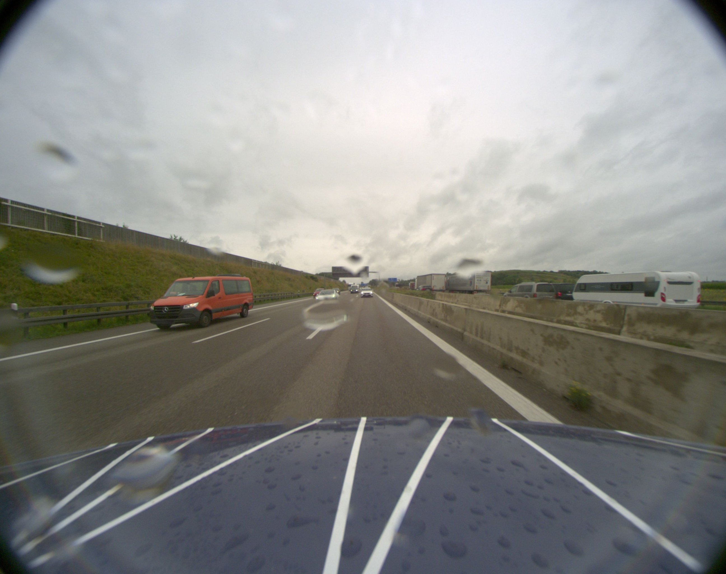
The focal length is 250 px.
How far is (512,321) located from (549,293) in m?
9.06

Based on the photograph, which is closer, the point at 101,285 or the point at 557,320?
the point at 557,320

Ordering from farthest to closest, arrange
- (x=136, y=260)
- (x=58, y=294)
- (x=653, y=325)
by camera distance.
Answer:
(x=136, y=260) > (x=58, y=294) > (x=653, y=325)

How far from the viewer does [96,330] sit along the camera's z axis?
12.1m

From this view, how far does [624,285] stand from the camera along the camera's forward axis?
16721 mm

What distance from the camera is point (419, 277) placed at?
58.0 m

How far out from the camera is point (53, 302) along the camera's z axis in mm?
14169

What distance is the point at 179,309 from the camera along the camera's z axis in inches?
406

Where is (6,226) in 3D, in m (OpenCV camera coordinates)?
(-24.58, -4.33, 17.51)

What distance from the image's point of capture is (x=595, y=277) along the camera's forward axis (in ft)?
61.0

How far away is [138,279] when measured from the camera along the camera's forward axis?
21.6m

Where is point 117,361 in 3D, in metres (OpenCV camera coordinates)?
(-6.23, 1.81, 6.44)

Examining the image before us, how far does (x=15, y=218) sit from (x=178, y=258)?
13047 mm

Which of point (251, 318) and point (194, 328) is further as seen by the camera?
point (251, 318)

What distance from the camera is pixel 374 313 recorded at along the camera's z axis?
15.5 m

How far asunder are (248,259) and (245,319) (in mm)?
43783

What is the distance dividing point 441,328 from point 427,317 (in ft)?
7.10

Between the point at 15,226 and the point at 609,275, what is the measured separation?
138 ft

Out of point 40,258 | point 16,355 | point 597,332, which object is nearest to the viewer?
point 597,332

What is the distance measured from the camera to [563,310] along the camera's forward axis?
334 inches

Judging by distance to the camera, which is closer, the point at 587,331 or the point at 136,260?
the point at 587,331

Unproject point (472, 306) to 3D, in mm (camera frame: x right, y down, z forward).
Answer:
(6682, 1051, 15811)

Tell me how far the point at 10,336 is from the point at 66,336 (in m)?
1.41
